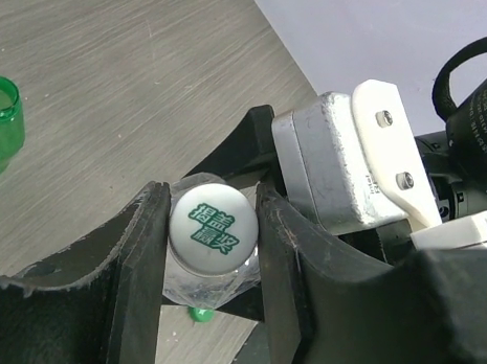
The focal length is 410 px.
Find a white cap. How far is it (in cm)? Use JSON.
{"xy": [214, 219], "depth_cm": 13.2}
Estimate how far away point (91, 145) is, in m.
0.459
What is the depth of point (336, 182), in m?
0.116
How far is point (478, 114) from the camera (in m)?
0.162
